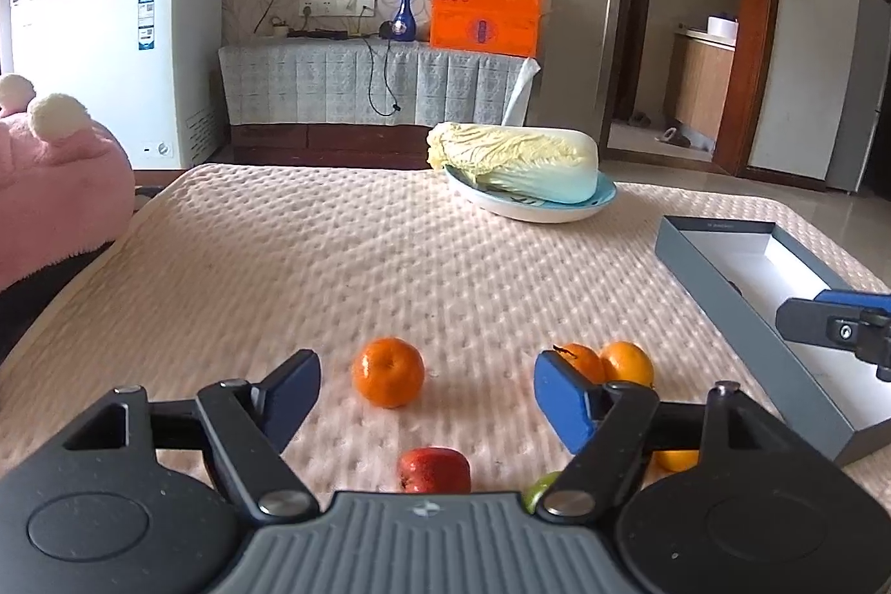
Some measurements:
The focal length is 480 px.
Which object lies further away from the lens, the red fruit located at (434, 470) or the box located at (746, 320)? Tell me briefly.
The box, by depth.
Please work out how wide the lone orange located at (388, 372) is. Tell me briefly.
Approximately 4.2 centimetres.
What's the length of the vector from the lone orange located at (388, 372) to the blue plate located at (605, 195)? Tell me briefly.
Straight line: 38.3 centimetres.
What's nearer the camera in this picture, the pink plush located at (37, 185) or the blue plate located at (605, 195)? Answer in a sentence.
The pink plush is nearer the lens.
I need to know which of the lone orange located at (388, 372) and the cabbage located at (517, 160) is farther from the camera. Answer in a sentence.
It would be the cabbage.
